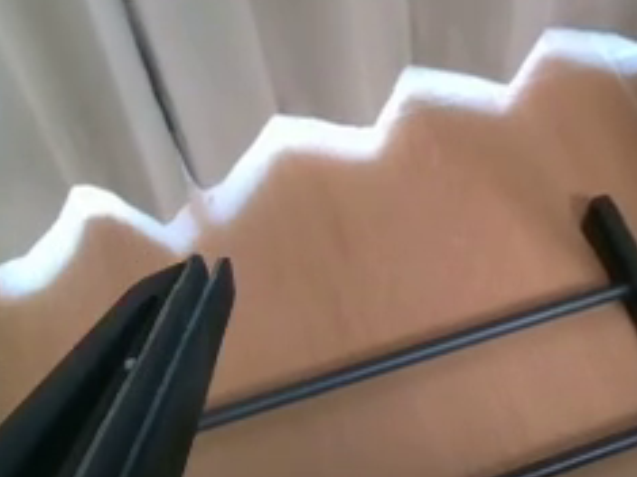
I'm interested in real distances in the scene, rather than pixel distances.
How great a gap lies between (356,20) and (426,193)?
229 millimetres

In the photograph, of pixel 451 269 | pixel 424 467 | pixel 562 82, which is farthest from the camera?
pixel 562 82

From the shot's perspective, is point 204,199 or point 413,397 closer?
point 413,397

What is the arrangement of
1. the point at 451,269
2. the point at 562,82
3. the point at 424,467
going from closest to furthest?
the point at 424,467 < the point at 451,269 < the point at 562,82

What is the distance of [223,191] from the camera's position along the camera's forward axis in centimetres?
111.0

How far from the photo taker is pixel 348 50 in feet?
3.23

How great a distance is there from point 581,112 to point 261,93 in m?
0.41

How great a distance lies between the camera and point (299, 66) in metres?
1.02

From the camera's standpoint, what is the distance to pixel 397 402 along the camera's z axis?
922 mm

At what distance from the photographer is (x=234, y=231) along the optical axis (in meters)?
1.07

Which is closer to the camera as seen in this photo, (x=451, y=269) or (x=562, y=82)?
(x=451, y=269)

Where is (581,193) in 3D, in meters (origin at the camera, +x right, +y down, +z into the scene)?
(0.319, -0.056, 1.054)

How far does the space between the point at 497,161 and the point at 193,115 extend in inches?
14.48

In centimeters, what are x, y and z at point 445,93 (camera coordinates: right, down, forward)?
(16.7, -18.7, 116.0)

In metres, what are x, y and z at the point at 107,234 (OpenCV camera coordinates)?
(-0.238, -0.002, 1.093)

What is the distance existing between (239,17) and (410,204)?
0.29m

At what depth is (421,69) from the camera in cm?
112.8

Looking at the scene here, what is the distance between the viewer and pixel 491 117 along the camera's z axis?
1.14 meters

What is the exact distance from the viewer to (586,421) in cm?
88.2

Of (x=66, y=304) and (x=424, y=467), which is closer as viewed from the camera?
(x=424, y=467)

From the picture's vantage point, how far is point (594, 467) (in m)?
0.85

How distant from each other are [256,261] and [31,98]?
0.922 feet

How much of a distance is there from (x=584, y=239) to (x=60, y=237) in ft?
1.99
